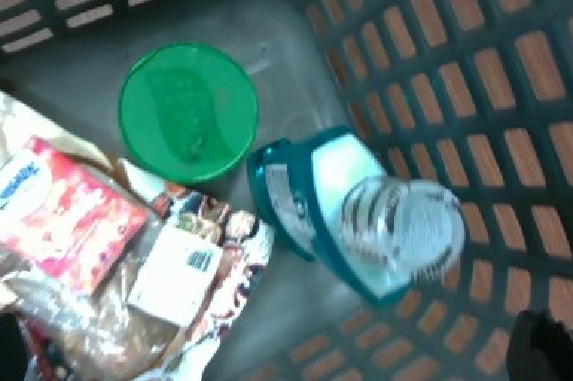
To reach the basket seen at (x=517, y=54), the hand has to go right.
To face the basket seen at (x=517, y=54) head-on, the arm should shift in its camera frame up.
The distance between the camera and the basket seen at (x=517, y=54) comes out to 0.179 metres.
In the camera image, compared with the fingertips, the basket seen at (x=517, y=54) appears higher.
